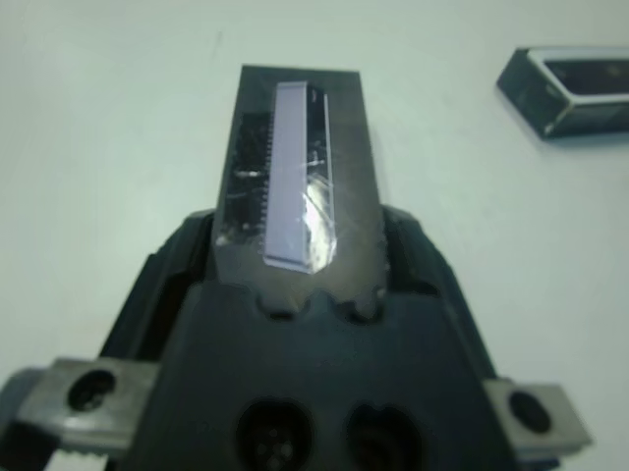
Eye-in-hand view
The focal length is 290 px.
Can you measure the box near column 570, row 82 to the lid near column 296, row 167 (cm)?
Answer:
Around 18.2cm, point to point.
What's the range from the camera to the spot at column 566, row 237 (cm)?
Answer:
15.2cm from the camera.
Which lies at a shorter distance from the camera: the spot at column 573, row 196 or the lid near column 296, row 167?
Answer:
The nearer one is the lid near column 296, row 167.
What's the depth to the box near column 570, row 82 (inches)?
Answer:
The box near column 570, row 82 sits about 6.4in away.
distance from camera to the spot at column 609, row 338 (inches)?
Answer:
About 5.1in from the camera.
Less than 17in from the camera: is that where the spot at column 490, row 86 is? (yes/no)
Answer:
Yes.
